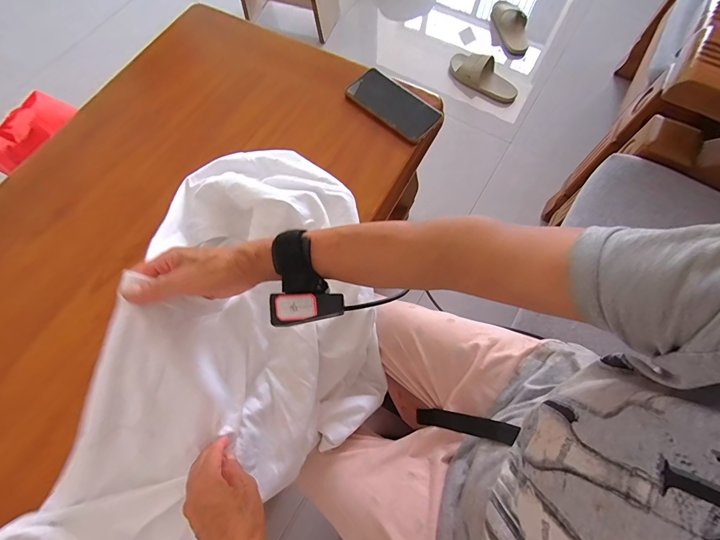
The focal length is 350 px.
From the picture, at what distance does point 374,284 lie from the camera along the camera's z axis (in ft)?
1.050

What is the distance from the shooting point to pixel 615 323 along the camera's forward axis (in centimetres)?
18.8

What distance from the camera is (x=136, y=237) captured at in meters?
0.563

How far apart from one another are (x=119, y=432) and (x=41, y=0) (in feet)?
5.756

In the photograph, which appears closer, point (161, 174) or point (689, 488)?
point (689, 488)

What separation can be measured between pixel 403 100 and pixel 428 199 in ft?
2.308

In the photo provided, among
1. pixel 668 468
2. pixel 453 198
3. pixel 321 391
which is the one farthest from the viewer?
pixel 453 198

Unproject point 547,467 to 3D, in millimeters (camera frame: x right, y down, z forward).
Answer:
(127, 133, 235)

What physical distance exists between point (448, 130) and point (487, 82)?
0.737 feet

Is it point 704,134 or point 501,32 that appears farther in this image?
point 501,32

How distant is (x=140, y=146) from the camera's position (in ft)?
1.984

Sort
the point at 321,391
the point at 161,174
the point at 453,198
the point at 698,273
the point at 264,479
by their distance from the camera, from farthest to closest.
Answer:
the point at 453,198
the point at 161,174
the point at 321,391
the point at 264,479
the point at 698,273

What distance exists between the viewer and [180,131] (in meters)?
0.613

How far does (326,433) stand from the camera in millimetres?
488

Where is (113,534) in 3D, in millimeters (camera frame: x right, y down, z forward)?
(-266, 285, 375)

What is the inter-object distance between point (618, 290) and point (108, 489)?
511 mm

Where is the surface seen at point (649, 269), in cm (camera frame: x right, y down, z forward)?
(14.5, 0.0, 17.4)

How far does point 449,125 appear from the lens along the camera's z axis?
110.0cm

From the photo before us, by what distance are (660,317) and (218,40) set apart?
29.72 inches

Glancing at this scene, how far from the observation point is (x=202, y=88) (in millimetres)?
621

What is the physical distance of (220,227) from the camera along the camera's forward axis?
49.5cm

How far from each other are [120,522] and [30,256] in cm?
40.2

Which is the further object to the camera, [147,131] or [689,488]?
[147,131]
